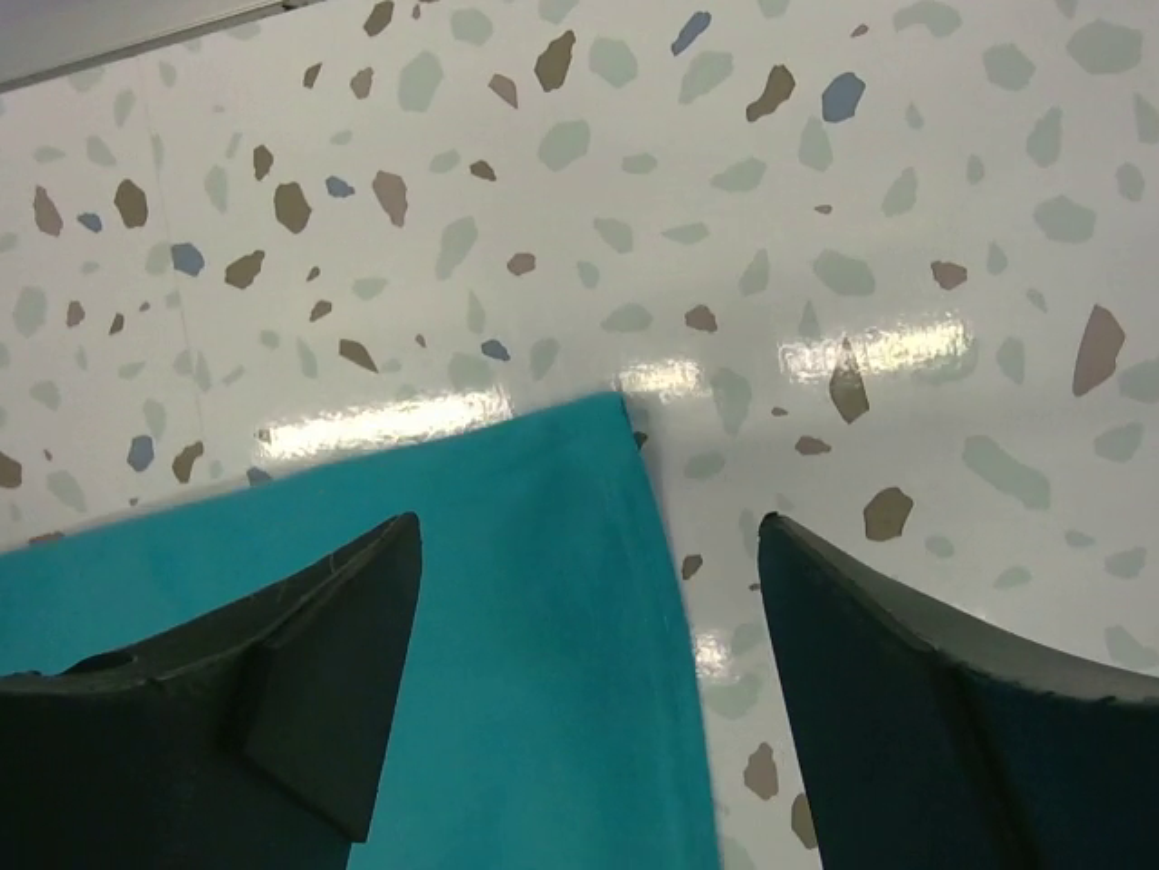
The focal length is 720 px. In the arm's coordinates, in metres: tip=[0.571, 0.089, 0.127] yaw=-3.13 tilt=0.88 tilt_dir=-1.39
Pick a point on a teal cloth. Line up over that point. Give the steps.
Teal cloth: pixel (545, 751)
Spot straight below the gripper: (649, 493)
Error right in the picture: about -0.040 m
Error up in the picture: about -0.098 m
Picture right, in the arm's axes = (cos(yaw), sin(yaw)) = (cos(-3.13), sin(-3.13)) = (-1.000, -0.012)
Picture up, in the arm's axes = (-sin(yaw), cos(yaw)) = (0.012, -1.000)
Move = error right * picture right + error up * picture up = -0.040 * (-1.000, -0.012) + (-0.098) * (0.012, -1.000) = (0.039, 0.098) m
Goal = tip + move = (0.571, 0.089) + (0.039, 0.098) = (0.610, 0.187) m
Length of the move = sqrt(0.039^2 + 0.098^2) = 0.105 m
Lined up before the move (within 0.02 m)? 0.105 >= 0.02, so no
